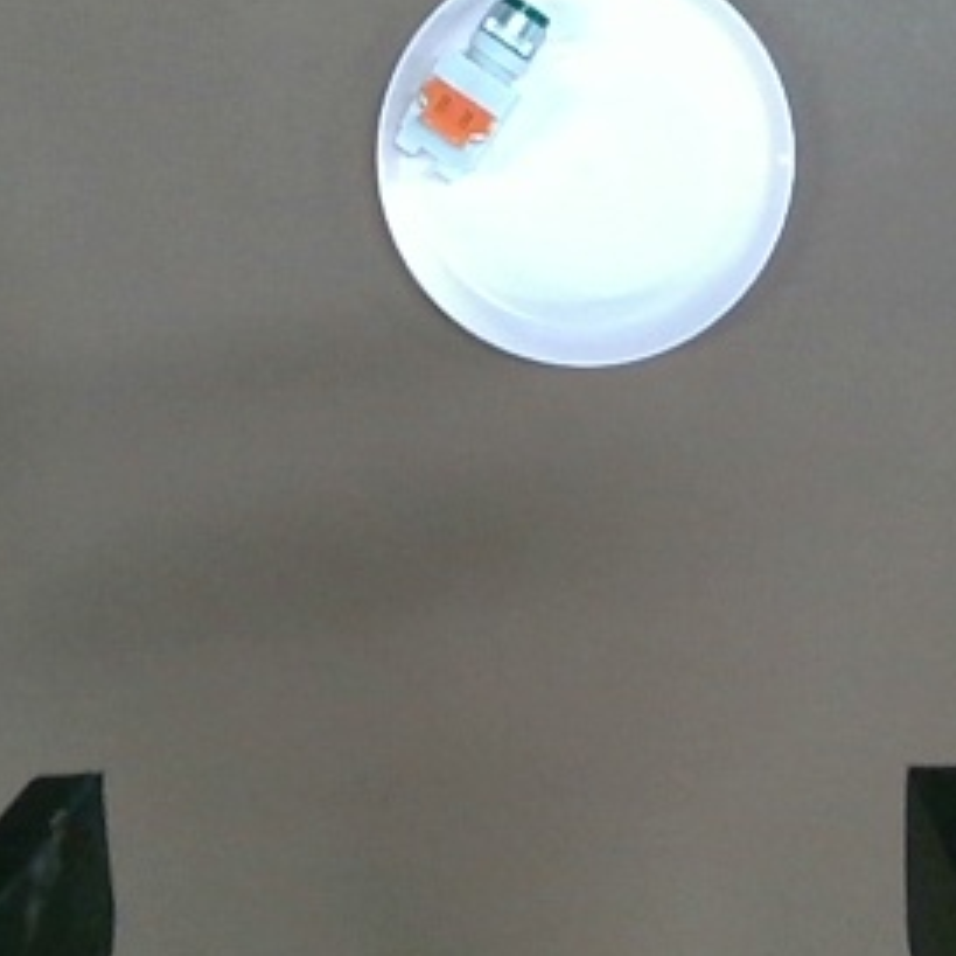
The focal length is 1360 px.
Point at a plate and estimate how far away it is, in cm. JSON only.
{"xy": [614, 218], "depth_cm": 61.4}
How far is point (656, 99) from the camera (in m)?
0.607
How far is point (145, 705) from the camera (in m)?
0.649
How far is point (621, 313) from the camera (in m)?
0.618
